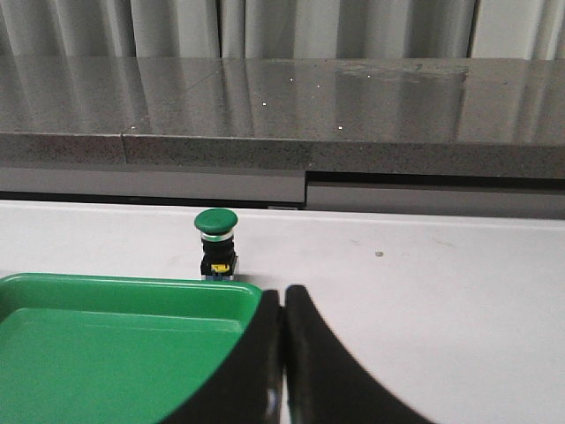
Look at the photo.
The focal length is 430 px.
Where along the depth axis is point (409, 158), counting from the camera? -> 50.3 centimeters
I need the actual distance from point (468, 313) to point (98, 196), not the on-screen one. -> 47.0 centimeters
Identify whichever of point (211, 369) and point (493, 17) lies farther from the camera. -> point (493, 17)
